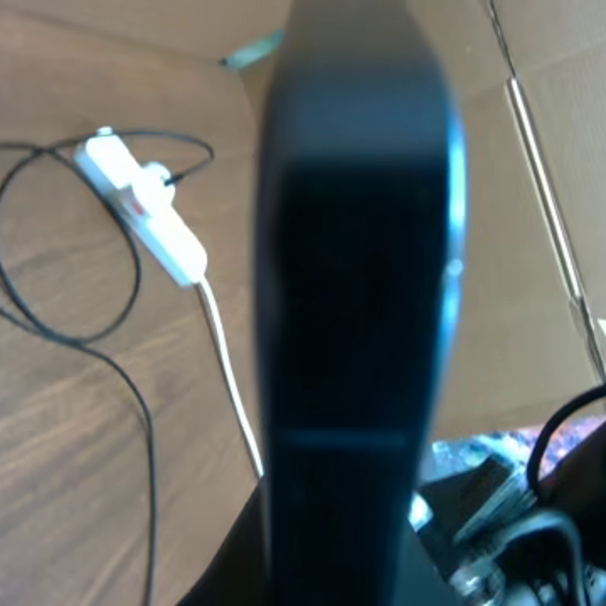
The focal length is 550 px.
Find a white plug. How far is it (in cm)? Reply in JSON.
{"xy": [132, 184], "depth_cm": 59.3}
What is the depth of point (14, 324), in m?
0.473
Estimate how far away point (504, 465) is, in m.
0.174
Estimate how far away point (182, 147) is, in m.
0.786
